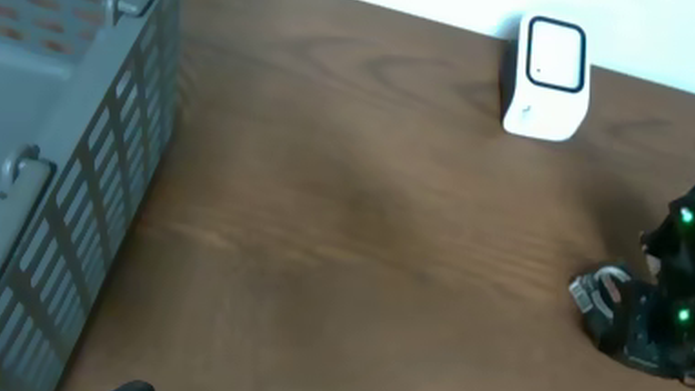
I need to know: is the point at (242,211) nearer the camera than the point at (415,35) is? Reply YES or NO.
YES

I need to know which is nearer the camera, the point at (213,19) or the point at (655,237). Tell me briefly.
The point at (655,237) is closer.

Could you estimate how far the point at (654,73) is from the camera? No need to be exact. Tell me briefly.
The camera is 29 inches from the point at (654,73).

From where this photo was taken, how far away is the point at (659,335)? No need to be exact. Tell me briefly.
Maybe 17 inches.

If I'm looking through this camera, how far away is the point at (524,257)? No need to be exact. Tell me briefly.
I'd say 23 inches.

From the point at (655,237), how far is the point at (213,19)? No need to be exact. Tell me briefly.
Roughly 20 inches in a straight line.

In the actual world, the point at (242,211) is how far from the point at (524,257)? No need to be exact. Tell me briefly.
Roughly 11 inches.

